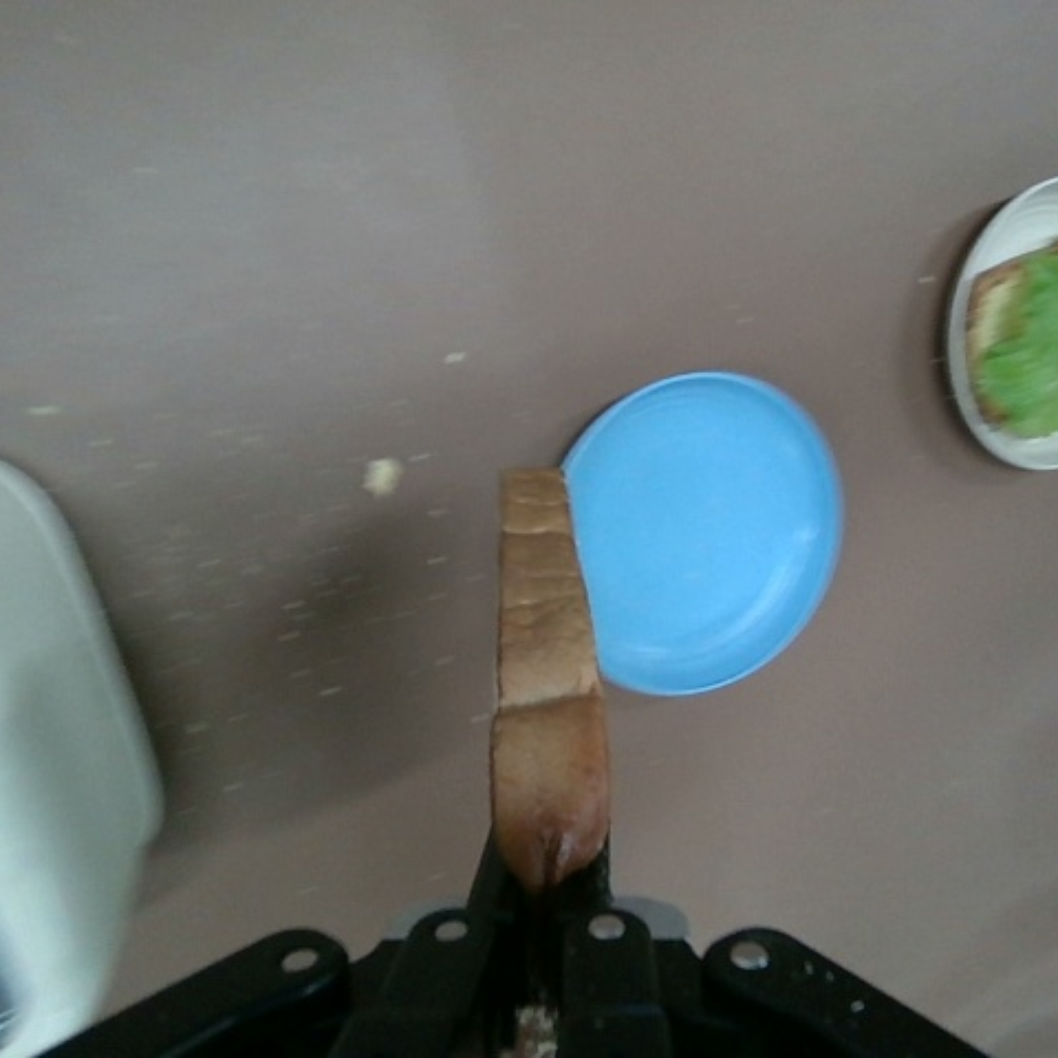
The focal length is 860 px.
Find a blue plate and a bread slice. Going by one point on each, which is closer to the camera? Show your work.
Blue plate: at (706, 483), depth ~ 52.9 cm
Bread slice: at (547, 726), depth ~ 14.5 cm
Comparison: 14.5 < 52.9
Closer to the camera: bread slice
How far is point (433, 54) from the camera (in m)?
0.425
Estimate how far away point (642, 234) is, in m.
0.485
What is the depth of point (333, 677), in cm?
47.5
